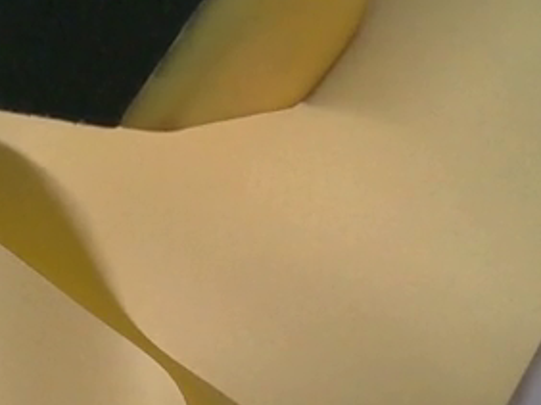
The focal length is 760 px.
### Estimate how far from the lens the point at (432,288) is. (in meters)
I'd estimate 0.092 meters.

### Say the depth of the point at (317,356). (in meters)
0.095 meters, roughly.

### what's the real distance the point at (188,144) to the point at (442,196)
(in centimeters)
It's about 3.6 centimeters.

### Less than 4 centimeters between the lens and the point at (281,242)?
no

